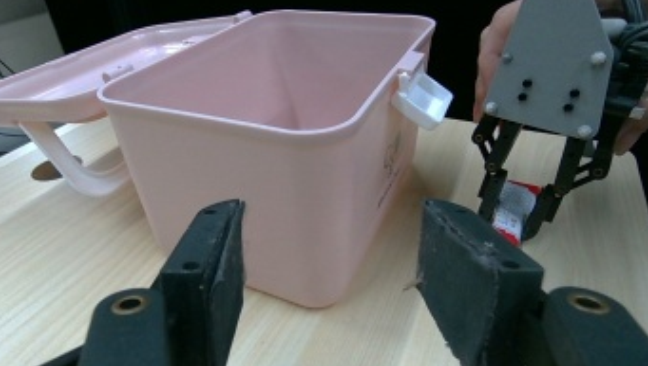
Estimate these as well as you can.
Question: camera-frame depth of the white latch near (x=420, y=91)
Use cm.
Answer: approx. 25.4 cm

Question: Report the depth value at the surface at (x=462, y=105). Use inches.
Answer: approx. 36.6 in

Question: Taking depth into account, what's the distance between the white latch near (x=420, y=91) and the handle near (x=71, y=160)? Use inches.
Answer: approx. 9.9 in

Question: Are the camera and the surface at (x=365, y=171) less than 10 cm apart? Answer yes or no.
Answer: no

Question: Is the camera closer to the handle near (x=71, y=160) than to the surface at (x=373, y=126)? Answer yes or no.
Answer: no

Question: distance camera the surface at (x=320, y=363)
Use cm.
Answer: approx. 22.6 cm

